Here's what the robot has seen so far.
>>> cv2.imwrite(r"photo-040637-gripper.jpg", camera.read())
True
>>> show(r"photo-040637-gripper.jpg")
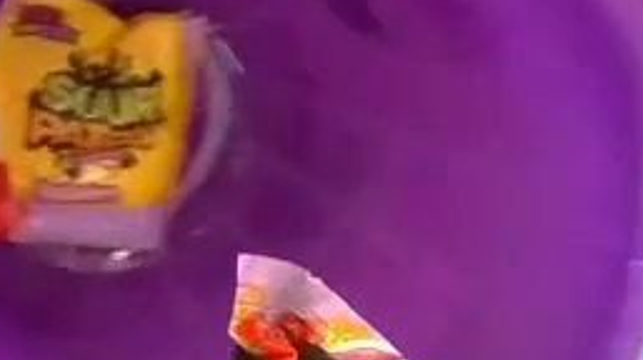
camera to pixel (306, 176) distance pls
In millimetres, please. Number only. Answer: 234
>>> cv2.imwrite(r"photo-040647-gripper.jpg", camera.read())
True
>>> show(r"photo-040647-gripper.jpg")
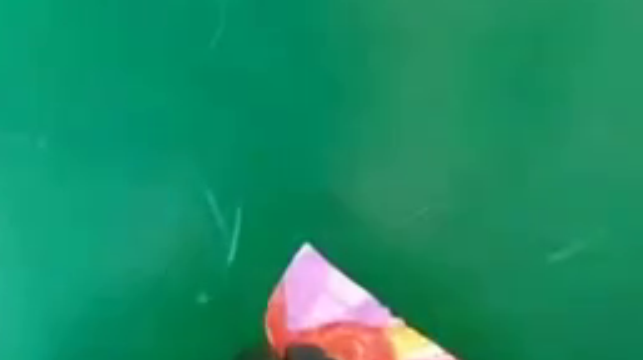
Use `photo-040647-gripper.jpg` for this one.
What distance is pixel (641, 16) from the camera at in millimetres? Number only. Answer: 122
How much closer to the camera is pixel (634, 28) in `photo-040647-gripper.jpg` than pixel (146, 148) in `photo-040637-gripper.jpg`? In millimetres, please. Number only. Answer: 104
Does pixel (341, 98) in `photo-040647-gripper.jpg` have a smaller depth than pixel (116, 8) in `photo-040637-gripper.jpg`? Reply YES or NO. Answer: YES
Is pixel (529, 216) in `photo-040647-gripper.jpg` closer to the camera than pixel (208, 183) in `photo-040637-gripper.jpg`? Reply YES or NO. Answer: YES
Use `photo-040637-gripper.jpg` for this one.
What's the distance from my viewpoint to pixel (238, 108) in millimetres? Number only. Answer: 238
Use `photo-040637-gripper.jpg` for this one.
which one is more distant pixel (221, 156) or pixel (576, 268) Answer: pixel (221, 156)
